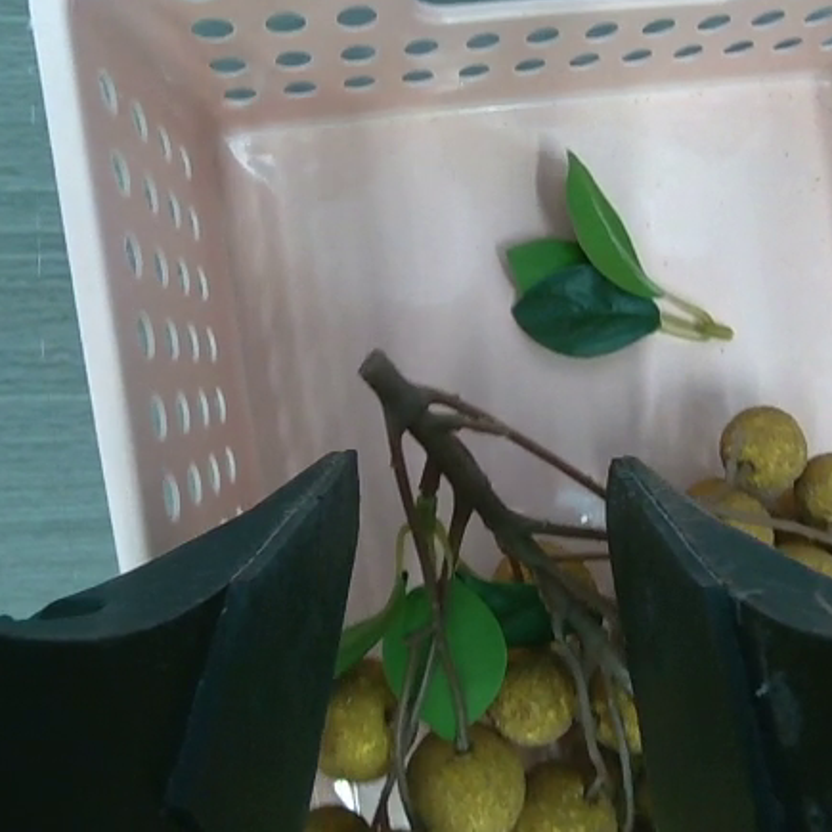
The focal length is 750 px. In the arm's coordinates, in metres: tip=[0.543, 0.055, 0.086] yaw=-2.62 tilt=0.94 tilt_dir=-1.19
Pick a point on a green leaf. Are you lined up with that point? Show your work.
Green leaf: pixel (574, 310)
Spot straight below the gripper: (443, 457)
Error right in the image ≈ 0.036 m
Error up in the image ≈ 0.040 m
Image right, in the arm's axes = (cos(yaw), sin(yaw)) = (cos(-2.62), sin(-2.62)) = (-0.867, -0.498)
Image up, in the arm's axes = (-sin(yaw), cos(yaw)) = (0.498, -0.867)
Move = error right * image right + error up * image up = 0.036 * (-0.867, -0.498) + 0.040 * (0.498, -0.867) = (-0.011, -0.053) m
New position = tip + move = (0.543, 0.055) + (-0.011, -0.053) = (0.532, 0.002) m
Distance to move = sqrt((-0.011)^2 + (-0.053)^2) = 0.054 m
Lined up (within 0.02 m)? 0.054 >= 0.02, so no
